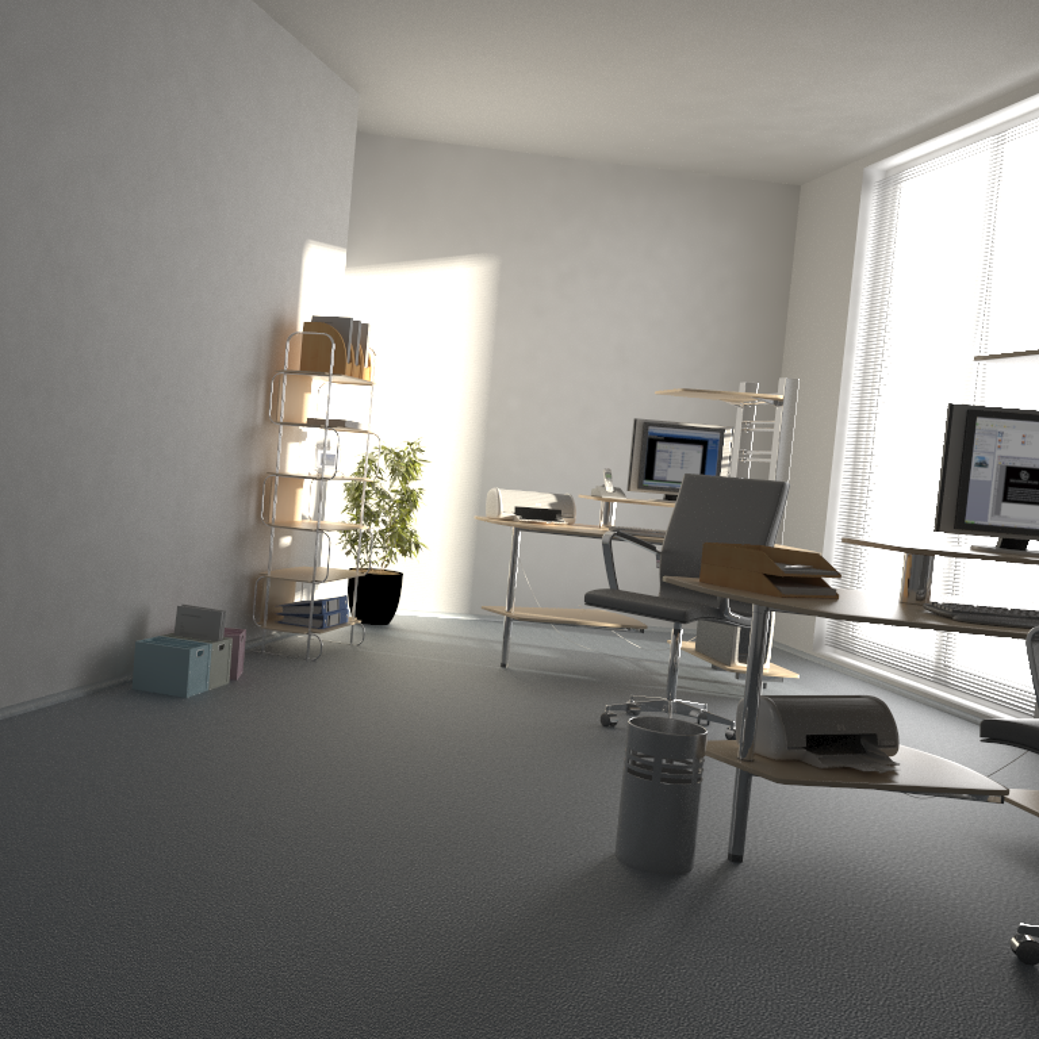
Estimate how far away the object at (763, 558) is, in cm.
339.2
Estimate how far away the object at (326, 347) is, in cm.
596.2
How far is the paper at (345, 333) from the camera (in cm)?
598.1
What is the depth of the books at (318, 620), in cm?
608.2
